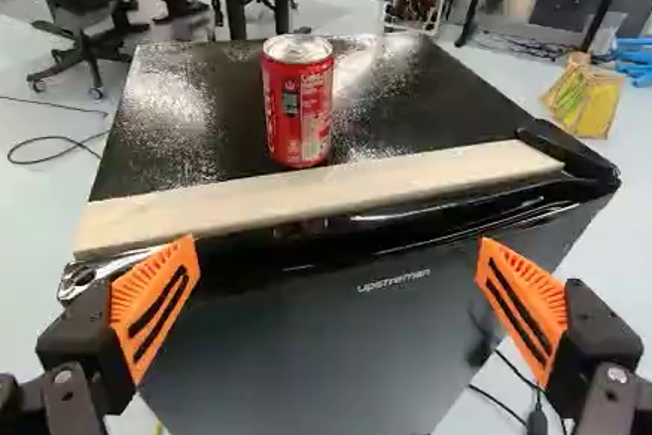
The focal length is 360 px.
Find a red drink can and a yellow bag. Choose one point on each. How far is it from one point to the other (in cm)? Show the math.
Red drink can: at (296, 105), depth ≈ 29.5 cm
Yellow bag: at (587, 96), depth ≈ 186.8 cm
Difference across the image ≈ 139.2 cm
Depth difference = 186.8 - 29.5 = 157.3 cm
Total distance = sqrt(difference across the image^2 + depth difference^2) = sqrt(139.2^2 + 157.3^2) = 210.0 cm
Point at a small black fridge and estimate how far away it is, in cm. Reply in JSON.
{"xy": [325, 373], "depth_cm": 40.6}
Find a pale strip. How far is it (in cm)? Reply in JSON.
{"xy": [325, 198], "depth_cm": 30.1}
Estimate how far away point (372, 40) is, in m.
0.599
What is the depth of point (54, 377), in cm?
10.1
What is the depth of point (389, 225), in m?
0.305
